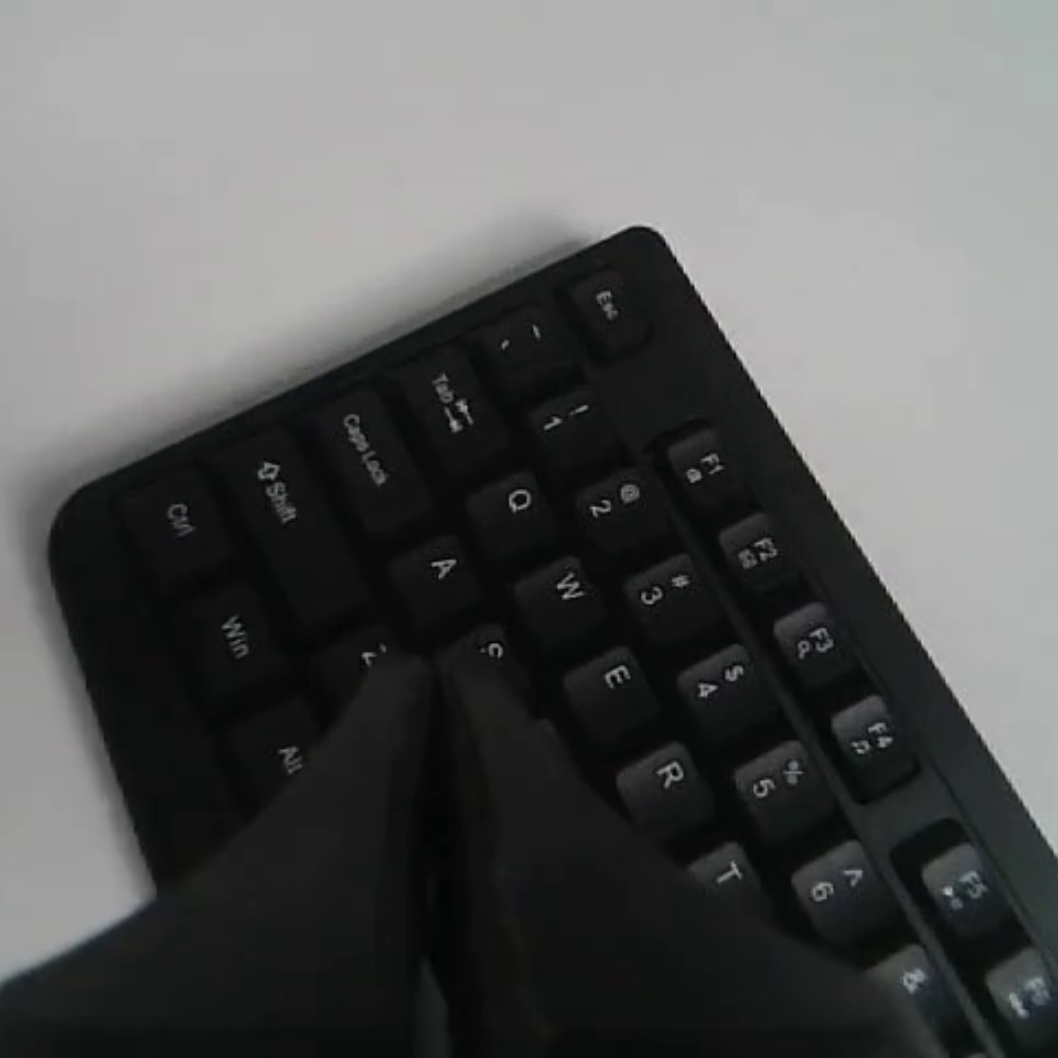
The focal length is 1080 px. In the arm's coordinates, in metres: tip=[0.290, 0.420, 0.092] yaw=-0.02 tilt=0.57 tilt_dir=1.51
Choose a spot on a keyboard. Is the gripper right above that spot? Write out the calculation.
Keyboard: at (556, 486)
Going straight down, the gripper lands at: (403, 758)
Error right in the image ≈ 0.028 m
Error up in the image ≈ 0.052 m
Image right, in the arm's axes = (cos(yaw), sin(yaw)) = (cos(-0.02), sin(-0.02)) = (1.000, -0.020)
Image up, in the arm's axes = (-sin(yaw), cos(yaw)) = (0.020, 1.000)
Move = error right · image right + error up · image up = 0.028 · (1.000, -0.020) + 0.052 · (0.020, 1.000) = (0.029, 0.051) m
Target = tip + move = (0.290, 0.420) + (0.029, 0.051) = (0.319, 0.471) m
Distance to move = √(0.029² + 0.051²) = 0.059 m
Lined up (within 0.02 m)? 0.059 ≥ 0.02, so no
